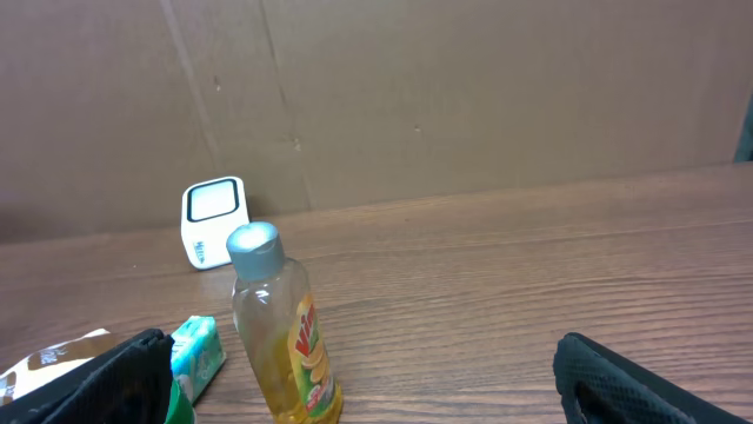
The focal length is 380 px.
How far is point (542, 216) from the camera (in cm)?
51.9
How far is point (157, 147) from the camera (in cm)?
64.0
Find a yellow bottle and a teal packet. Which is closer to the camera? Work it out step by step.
Yellow bottle: at (275, 319), depth ≈ 23.0 cm
Teal packet: at (197, 359), depth ≈ 32.0 cm
Compare the depths: 23.0 < 32.0
Answer: yellow bottle
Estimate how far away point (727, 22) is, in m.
0.501
